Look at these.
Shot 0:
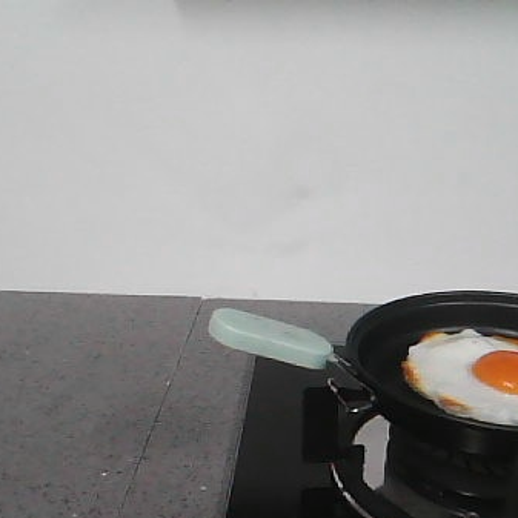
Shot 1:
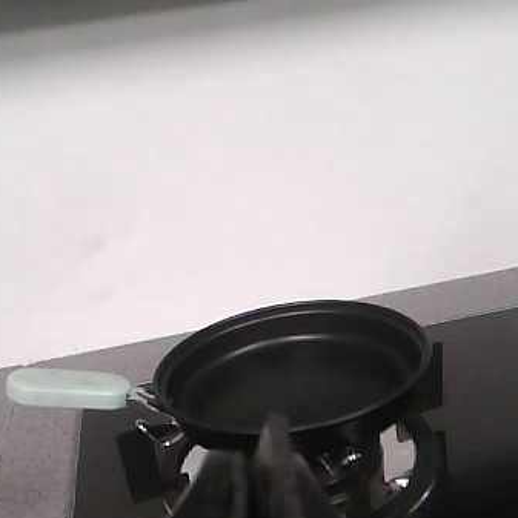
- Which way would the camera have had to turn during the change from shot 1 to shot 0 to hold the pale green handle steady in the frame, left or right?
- right
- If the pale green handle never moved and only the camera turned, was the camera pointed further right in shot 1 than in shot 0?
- yes
